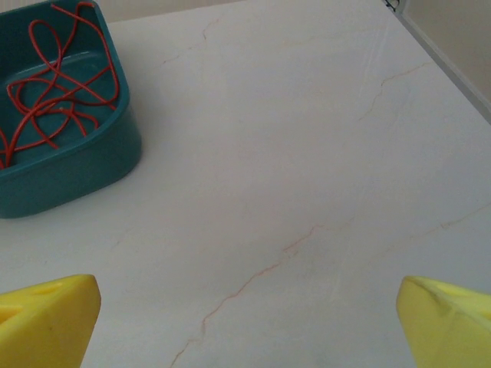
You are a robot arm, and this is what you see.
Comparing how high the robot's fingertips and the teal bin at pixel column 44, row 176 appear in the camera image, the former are lower.
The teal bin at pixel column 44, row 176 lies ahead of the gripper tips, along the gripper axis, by 0.124 metres.
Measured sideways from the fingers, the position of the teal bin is 0.145 metres left.
